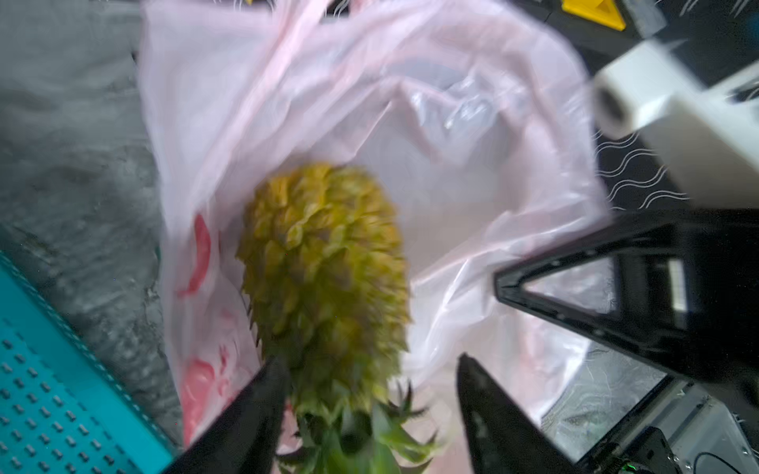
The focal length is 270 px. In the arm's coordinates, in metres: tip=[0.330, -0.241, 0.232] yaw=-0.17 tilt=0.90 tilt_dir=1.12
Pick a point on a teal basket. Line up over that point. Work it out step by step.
Teal basket: at (75, 425)
Going straight down, the gripper lands at: (307, 351)
Gap right in the image ≈ -0.177 m
Gap up in the image ≈ -0.048 m
Image right, in the arm's axes = (cos(yaw), sin(yaw)) = (cos(-0.17), sin(-0.17)) = (0.986, -0.169)
Image up, in the arm's axes = (-sin(yaw), cos(yaw)) = (0.169, 0.986)
Move = gap right × image right + gap up × image up = -0.177 × (0.986, -0.169) + (-0.048) × (0.169, 0.986) = (-0.183, -0.017) m
Target = tip + move = (0.330, -0.241) + (-0.183, -0.017) = (0.147, -0.258) m
Distance to move = √((-0.183)² + (-0.017)²) = 0.184 m
Already lined up (within 0.02 m)? 0.184 ≥ 0.02, so no
